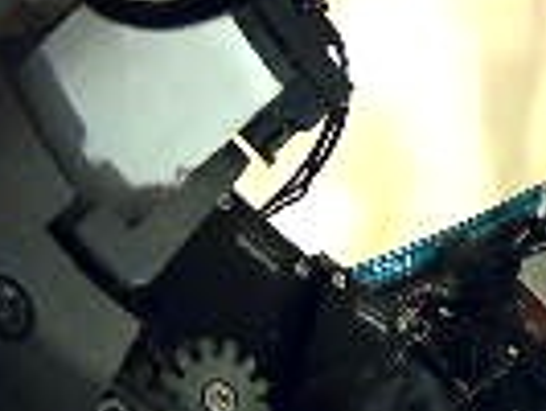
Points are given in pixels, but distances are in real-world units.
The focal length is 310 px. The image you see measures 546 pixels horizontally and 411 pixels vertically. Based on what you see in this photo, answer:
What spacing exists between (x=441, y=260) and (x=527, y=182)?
16.6 cm

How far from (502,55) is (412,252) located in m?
0.266

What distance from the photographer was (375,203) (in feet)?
0.874

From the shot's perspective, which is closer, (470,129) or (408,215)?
(470,129)

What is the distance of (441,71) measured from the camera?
196mm

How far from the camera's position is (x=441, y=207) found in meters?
0.280

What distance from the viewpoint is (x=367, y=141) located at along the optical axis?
0.229 meters

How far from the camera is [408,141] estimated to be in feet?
0.760

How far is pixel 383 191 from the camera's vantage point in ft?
0.850

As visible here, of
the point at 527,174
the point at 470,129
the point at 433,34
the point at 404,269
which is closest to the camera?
the point at 433,34

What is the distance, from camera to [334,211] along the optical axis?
0.874ft

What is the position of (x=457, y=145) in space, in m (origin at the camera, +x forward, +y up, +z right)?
(0.238, 0.045, 0.158)

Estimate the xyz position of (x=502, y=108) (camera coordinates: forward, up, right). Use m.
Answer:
(0.218, 0.077, 0.202)

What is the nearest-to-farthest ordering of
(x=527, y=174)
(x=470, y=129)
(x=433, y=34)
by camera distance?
(x=433, y=34), (x=470, y=129), (x=527, y=174)

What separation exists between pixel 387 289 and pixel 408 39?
0.340 metres

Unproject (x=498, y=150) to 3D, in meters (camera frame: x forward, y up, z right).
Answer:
(0.246, 0.042, 0.213)

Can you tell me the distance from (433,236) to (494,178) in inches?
4.71

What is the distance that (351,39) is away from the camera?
0.181 meters

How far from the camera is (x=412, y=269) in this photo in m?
0.401

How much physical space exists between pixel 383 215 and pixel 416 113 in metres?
0.100

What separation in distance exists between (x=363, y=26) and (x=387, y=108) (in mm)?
66

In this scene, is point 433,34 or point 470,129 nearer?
point 433,34
